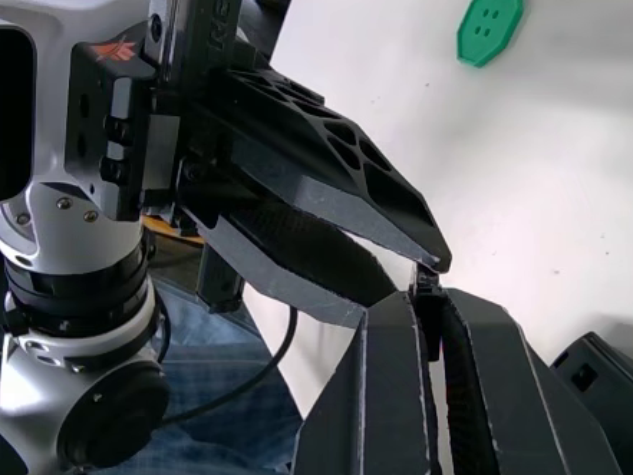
Operator: I need to know which is nearer the camera, pixel [277, 231] or pixel [442, 75]. Return JSON.
Robot: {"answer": "pixel [277, 231]"}
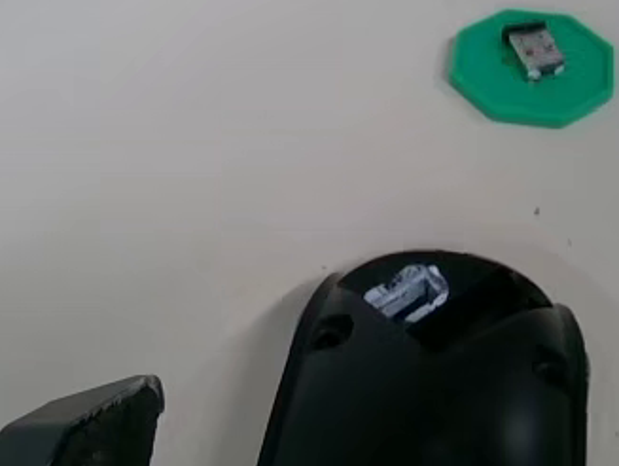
Operator: I need to know which is nearer the camera, pixel [498, 101] or pixel [563, 269]. Return JSON.
Robot: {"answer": "pixel [563, 269]"}
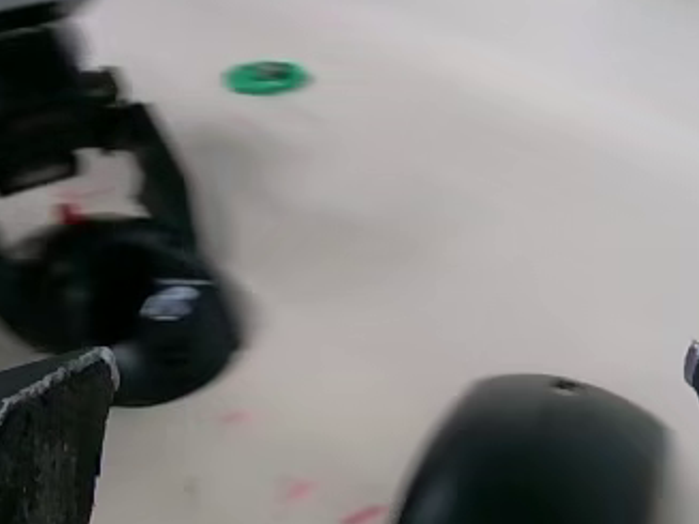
Operator: I need to know which is nearer the camera, pixel [469, 424] or pixel [120, 345]. Return JSON.
Robot: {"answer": "pixel [469, 424]"}
